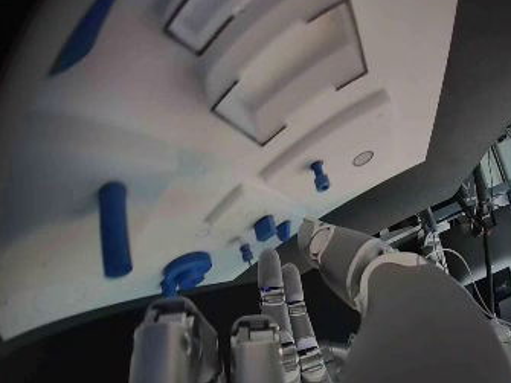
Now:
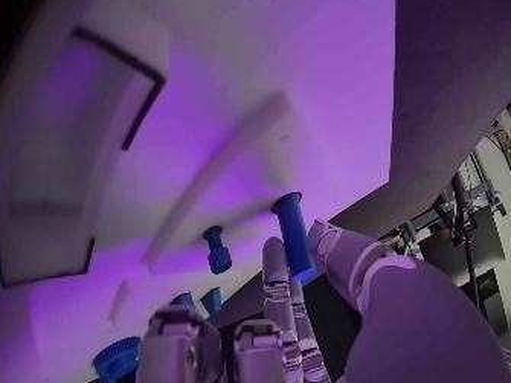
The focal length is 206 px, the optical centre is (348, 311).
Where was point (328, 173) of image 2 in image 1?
[392, 142]
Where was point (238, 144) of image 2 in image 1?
[358, 109]
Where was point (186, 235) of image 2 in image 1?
[303, 158]
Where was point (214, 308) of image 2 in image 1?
[285, 235]
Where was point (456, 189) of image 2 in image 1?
[478, 184]
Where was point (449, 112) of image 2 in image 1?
[473, 112]
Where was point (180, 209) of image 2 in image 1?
[309, 137]
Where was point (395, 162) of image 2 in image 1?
[432, 146]
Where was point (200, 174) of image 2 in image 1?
[330, 119]
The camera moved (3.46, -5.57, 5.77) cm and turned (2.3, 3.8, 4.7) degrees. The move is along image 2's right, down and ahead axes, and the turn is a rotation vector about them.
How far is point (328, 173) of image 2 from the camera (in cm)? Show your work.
Same point in image 1: (392, 142)
Lens distortion: too large to triangulate
Depth by eye ≈ 12.8 cm
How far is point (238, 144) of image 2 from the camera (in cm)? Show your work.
Same point in image 1: (358, 109)
Lens distortion: too large to triangulate
Depth by eye ≈ 6.7 cm
